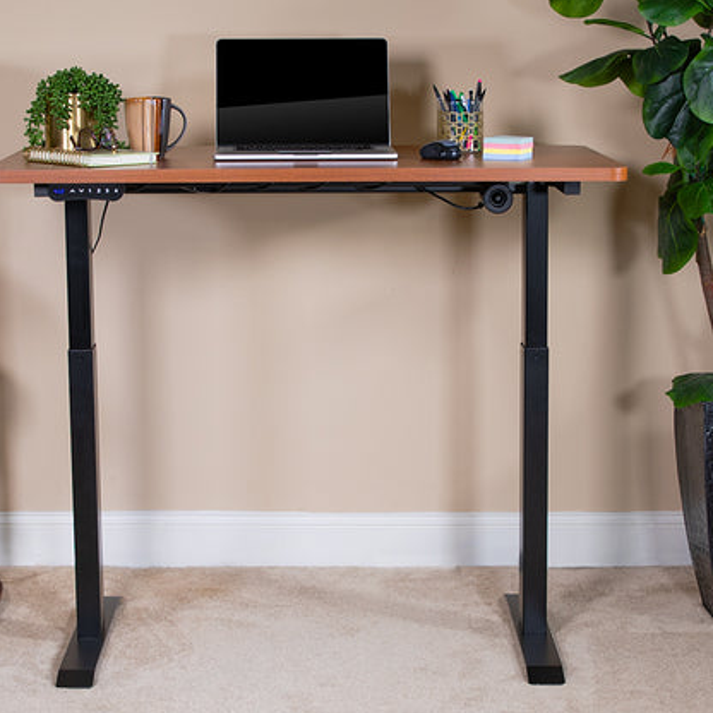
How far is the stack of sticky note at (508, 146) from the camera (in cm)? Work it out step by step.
Edge pixels: (482, 148), (533, 148)
Actual size ≈ 10.7 cm
Size in the image = 533 - 482 = 51 px
Focal length ≈ 1240 px
Depth = focal length * actual size / size in the image = 1240 * 10.7 / 51 = 260.2 cm
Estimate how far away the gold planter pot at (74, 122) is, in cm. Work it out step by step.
Edge pixels: (71, 93), (70, 151)
Actual size ≈ 12.3 cm
Size in the image = sqrt((71 - 70)^2 + (151 - 93)^2) = 58 px
Depth = focal length * actual size / size in the image = 1240 * 12.3 / 58 = 263.0 cm
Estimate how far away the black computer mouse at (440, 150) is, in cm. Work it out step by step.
Edge pixels: (419, 150), (461, 150)
Actual size ≈ 8.6 cm
Size in the image = 461 - 419 = 42 px
Depth = focal length * actual size / size in the image = 1240 * 8.6 / 42 = 253.9 cm
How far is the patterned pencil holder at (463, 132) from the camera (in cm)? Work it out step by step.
Edge pixels: (437, 131), (483, 131)
Actual size ≈ 10.2 cm
Size in the image = 483 - 437 = 46 px
Depth = focal length * actual size / size in the image = 1240 * 10.2 / 46 = 275.0 cm
